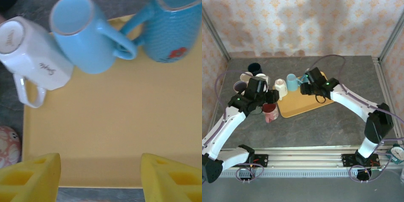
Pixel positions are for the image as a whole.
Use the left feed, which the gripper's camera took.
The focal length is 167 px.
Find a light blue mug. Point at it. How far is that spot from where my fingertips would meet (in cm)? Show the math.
Where the fingertips would meet: pixel (101, 161), depth ≈ 9.3 cm
Light blue mug: pixel (83, 36), depth ≈ 19.6 cm
Ahead = object depth − fingertip depth = 19.6 − 9.3 = 10.3 cm
Right of the fingertips ≈ -2.0 cm
Down from the fingertips ≈ -10.9 cm
Distance = √(ahead² + right² + down²) = √(10.3² + (-2.0)² + (-10.9)²) = 15.1 cm
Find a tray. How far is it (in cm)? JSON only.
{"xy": [124, 121], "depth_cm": 26.0}
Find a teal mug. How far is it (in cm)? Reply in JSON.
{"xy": [175, 32], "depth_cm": 19.2}
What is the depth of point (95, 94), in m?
0.281
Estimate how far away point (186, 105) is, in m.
0.243
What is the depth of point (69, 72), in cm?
28.6
